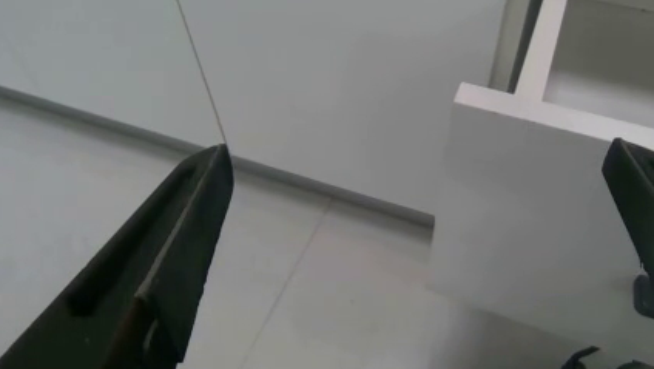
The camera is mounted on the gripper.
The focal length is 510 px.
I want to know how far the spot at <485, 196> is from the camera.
About 12.3 inches.
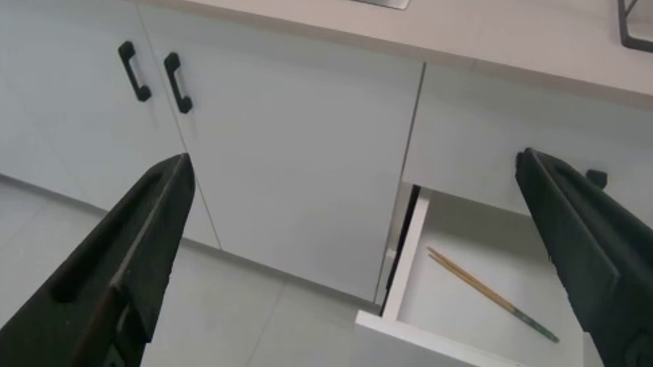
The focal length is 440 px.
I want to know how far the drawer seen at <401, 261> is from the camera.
About 24.5 inches.
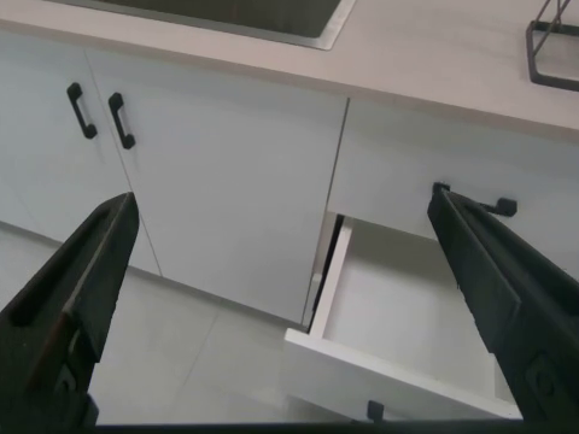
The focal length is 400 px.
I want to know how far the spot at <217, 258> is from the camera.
About 34.4 inches.
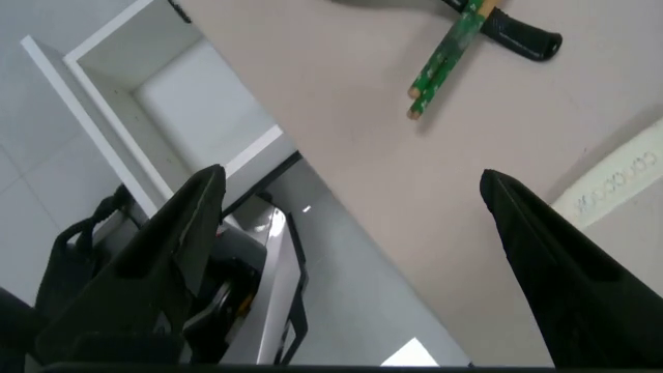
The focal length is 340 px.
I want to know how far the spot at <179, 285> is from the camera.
About 3.4 inches.
